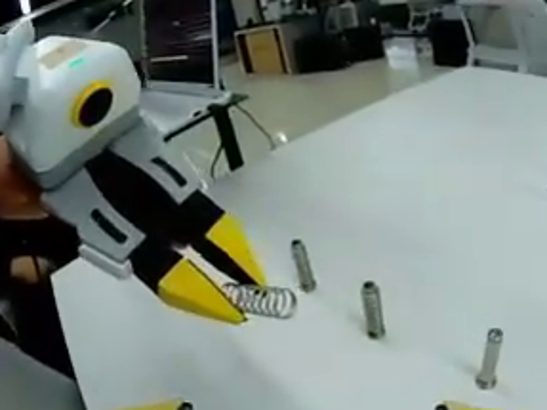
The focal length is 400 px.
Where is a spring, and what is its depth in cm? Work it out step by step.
Pixel: (254, 300)
Opposite edges: (228, 298), (297, 304)
Size in pixels = sqrt((297 - 228)^2 + (304 - 298)^2) = 69 px
Real size: about 3.8 cm
Distance from the camera = focal length * real size / size in pixels = 400 * 3.8 / 69 = 22.0 cm
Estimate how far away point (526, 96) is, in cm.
79.6
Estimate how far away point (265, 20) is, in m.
5.194
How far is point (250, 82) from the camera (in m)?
5.057
